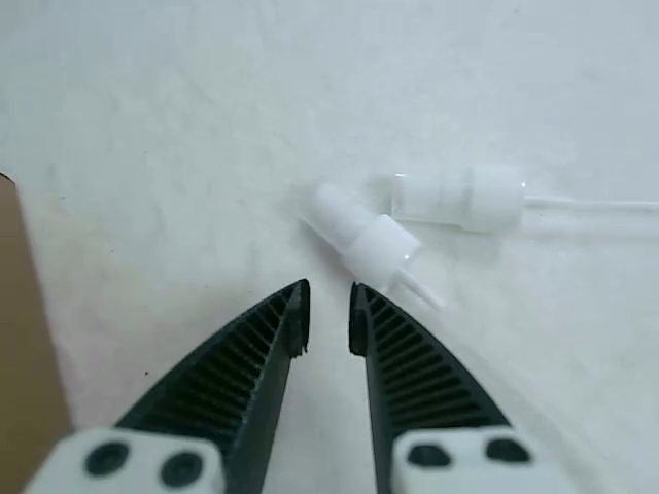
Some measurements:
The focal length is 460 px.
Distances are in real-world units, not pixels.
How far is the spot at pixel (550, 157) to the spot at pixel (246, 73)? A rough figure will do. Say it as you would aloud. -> Thirteen centimetres.
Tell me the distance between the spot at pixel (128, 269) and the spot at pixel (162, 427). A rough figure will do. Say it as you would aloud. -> Eleven centimetres.
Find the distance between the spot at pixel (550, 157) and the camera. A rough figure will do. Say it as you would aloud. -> Seventeen centimetres.
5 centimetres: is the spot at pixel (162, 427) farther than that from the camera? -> Yes.
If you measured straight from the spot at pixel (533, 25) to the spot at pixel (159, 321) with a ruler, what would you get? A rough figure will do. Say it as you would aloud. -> Nineteen centimetres.
